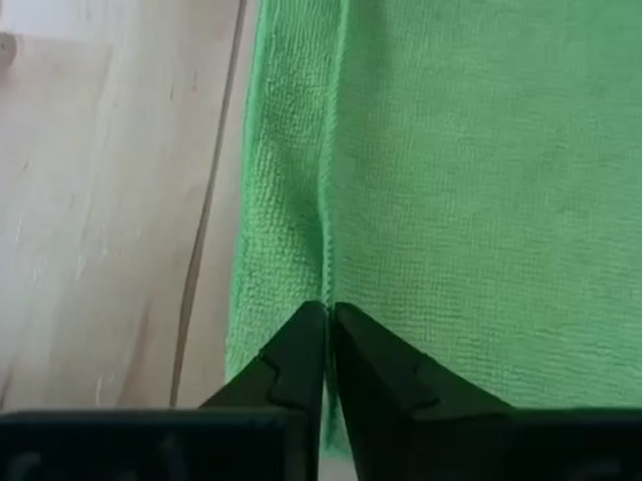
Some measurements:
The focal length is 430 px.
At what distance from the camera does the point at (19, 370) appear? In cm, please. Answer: 12.9cm.
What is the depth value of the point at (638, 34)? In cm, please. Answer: 14.6cm.
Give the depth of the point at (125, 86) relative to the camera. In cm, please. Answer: 14.1cm.
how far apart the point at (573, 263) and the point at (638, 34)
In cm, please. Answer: 7.8cm.
